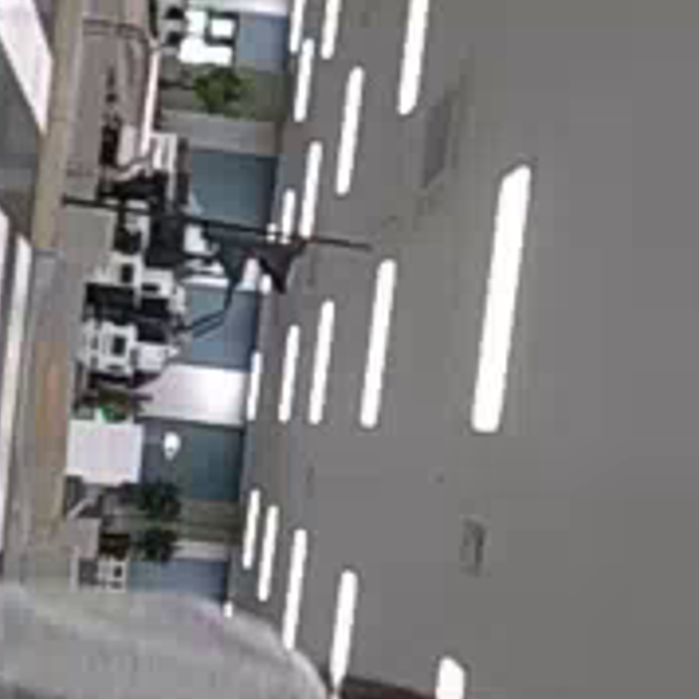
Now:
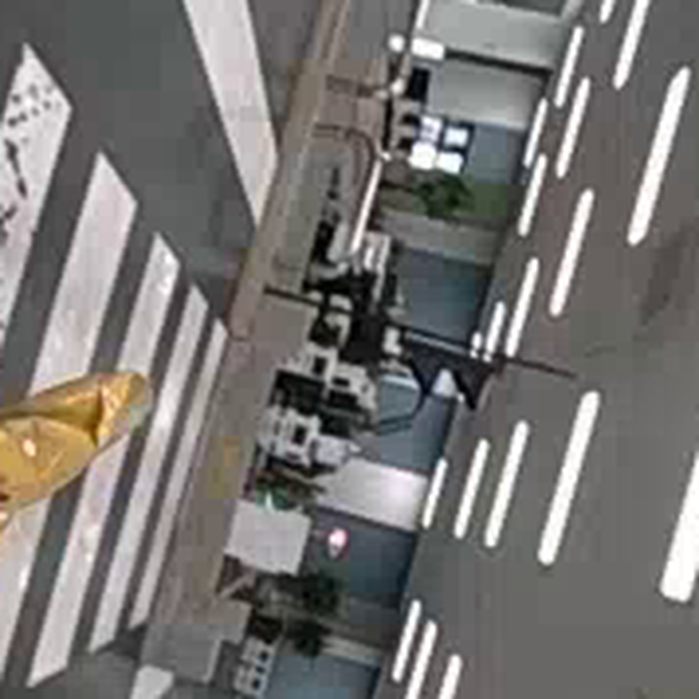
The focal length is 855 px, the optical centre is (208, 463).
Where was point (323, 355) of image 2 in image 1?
[129, 262]
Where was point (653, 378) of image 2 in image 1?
[440, 237]
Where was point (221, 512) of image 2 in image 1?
[55, 435]
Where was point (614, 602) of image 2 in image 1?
[431, 446]
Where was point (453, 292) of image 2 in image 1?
[242, 185]
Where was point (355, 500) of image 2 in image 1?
[181, 405]
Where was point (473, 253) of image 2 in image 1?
[255, 145]
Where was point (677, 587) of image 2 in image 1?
[485, 420]
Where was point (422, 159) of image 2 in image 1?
[192, 54]
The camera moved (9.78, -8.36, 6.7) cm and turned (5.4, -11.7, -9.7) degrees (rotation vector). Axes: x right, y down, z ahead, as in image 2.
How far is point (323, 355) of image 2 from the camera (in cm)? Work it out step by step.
In image 1: (129, 262)
Lens distortion: small
Without the rotation = (129, 262) rotated by (-5.4, 11.7, 9.7) degrees = (331, 349)
Disparity in x = 331 - 323 = 8 px, too small to triangulate
Depth ≈ 904.2 cm
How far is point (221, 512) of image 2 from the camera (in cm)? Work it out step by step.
In image 1: (55, 435)
Lens distortion: small
Without the rotation = (55, 435) rotated by (-5.4, 11.7, 9.7) degrees = (230, 505)
Disparity in x = 230 - 221 = 9 px, too small to triangulate
Depth ≈ 752.6 cm
